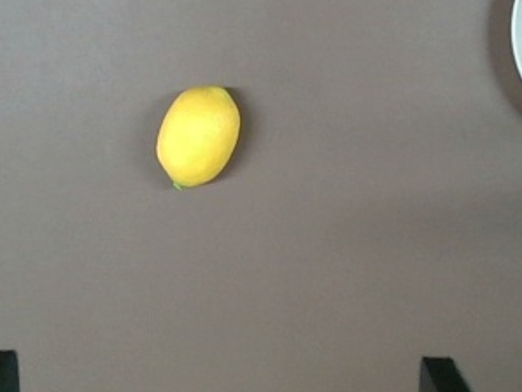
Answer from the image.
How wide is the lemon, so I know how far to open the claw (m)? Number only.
0.061
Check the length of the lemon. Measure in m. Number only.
0.086
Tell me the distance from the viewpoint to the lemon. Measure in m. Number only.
0.544
